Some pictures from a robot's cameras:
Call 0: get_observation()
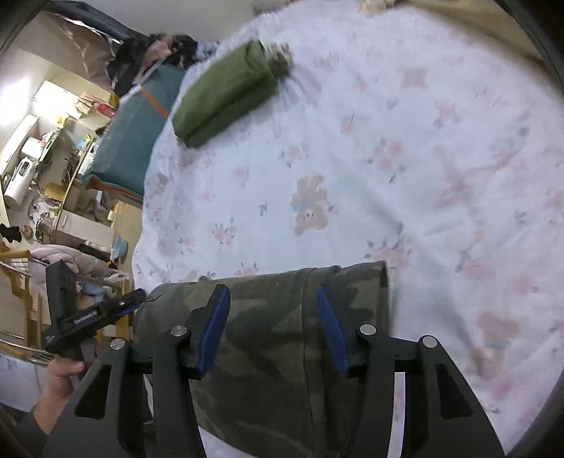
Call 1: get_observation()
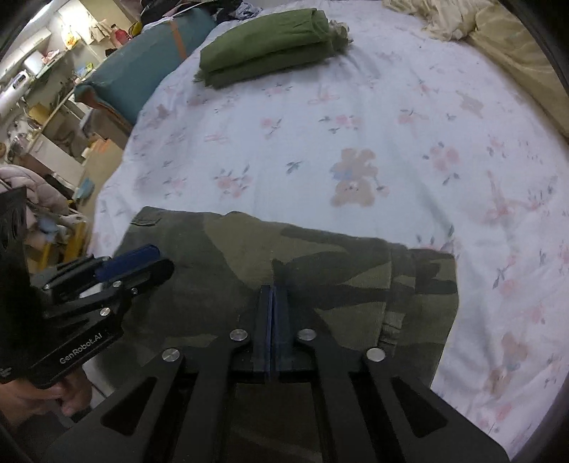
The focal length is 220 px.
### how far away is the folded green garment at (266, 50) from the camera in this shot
around 11.1 in

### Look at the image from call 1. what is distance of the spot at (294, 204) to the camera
around 8.9 in

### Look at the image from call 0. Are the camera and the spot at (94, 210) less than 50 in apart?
no

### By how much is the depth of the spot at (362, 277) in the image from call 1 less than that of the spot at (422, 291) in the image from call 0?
1.7 in

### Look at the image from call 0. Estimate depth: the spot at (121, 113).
around 20.6 in

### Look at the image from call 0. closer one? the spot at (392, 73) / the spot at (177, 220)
the spot at (392, 73)

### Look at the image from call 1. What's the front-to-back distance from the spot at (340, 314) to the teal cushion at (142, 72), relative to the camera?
around 10.8 in

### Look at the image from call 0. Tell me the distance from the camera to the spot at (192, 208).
around 16.1 in

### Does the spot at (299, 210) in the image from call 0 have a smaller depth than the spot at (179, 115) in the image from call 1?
yes

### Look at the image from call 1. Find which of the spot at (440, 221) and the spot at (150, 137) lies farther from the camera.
the spot at (150, 137)

